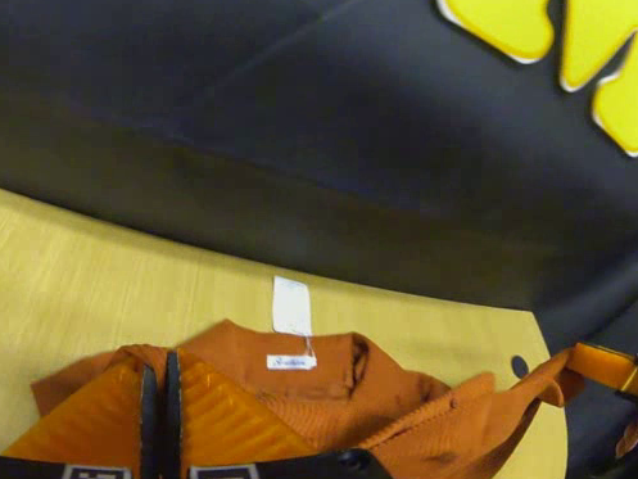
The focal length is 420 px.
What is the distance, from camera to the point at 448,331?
0.56m

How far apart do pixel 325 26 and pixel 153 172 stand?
0.671 ft

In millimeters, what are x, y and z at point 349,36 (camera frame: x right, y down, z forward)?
(32, -157, 259)

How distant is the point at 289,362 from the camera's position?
39.2 centimetres

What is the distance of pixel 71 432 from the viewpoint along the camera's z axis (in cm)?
8.1

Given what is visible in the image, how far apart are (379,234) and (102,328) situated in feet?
0.95

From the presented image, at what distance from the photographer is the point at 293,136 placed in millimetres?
314

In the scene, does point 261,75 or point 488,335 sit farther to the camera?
point 488,335

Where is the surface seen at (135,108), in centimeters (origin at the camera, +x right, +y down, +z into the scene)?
(-13.4, -11.2, 27.0)

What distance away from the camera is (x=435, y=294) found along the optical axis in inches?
22.66

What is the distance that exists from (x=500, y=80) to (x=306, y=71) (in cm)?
17.7

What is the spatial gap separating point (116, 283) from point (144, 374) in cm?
27.4

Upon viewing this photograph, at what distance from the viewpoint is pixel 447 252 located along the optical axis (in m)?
0.48

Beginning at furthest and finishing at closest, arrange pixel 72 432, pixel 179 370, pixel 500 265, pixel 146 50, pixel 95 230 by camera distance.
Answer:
pixel 500 265
pixel 95 230
pixel 146 50
pixel 179 370
pixel 72 432

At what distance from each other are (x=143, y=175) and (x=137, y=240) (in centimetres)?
10.2

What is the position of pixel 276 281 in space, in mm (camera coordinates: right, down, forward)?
(-46, 54, 464)

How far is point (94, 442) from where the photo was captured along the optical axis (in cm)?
8.0

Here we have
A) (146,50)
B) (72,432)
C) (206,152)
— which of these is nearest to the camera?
(72,432)

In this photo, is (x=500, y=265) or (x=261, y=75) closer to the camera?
(x=261, y=75)

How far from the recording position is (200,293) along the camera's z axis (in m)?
0.40

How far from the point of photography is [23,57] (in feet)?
0.69

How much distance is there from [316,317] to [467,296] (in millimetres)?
267

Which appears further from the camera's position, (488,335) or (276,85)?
(488,335)
